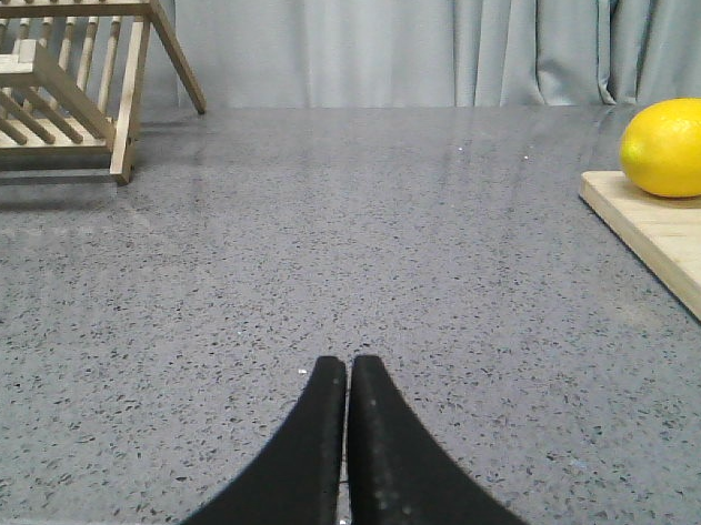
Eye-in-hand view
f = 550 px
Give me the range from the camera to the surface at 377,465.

7.6cm

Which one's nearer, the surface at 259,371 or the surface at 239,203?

the surface at 259,371

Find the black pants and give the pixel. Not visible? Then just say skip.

skip

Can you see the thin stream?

no

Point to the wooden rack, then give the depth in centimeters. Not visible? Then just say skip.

72,83, 39.5cm

